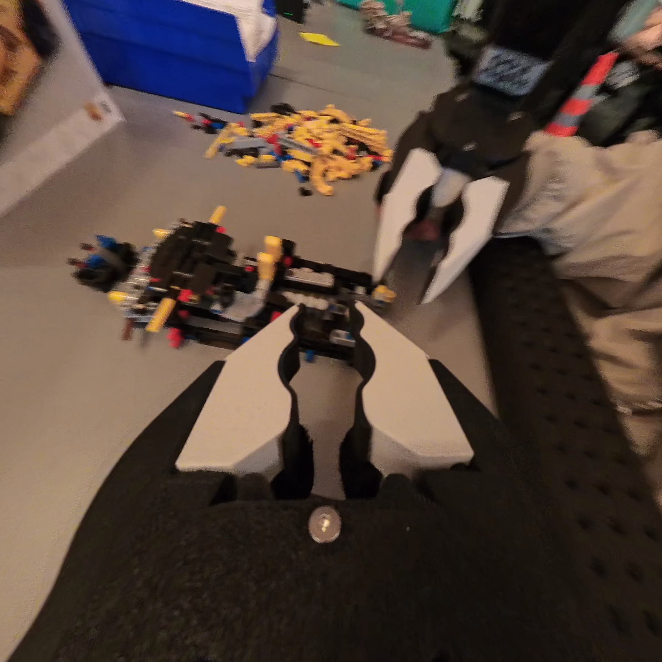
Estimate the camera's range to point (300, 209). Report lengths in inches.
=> 12.3 inches
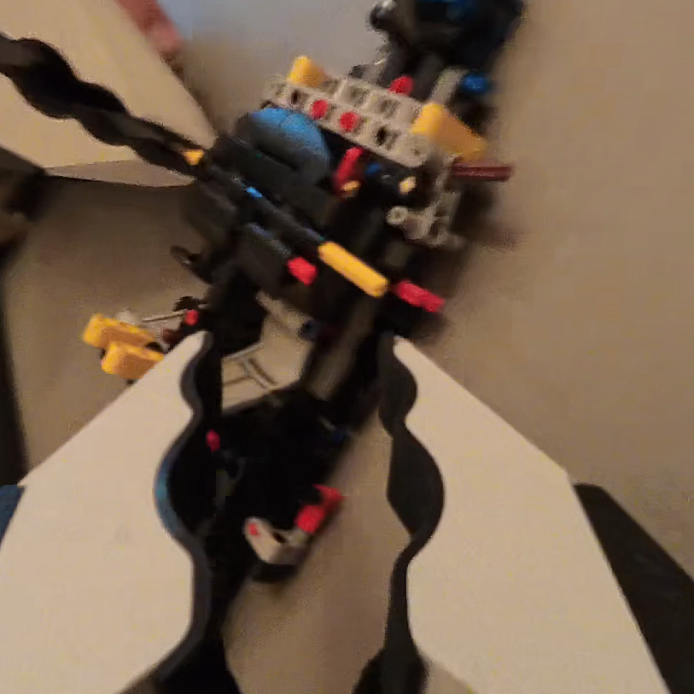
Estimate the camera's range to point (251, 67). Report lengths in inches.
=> 11.4 inches
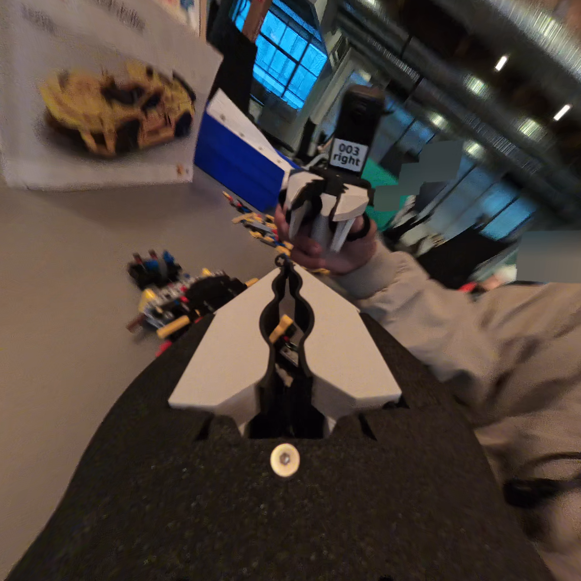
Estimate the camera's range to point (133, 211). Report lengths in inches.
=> 11.7 inches
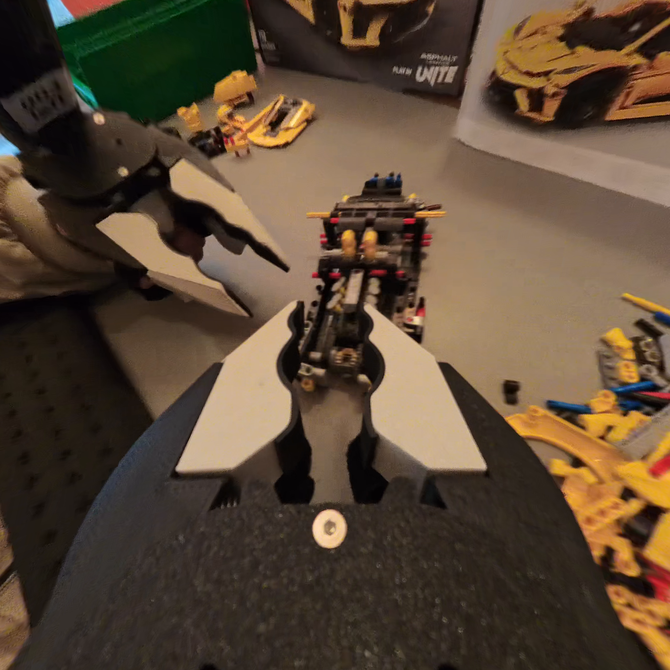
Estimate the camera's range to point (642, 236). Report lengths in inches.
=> 9.5 inches
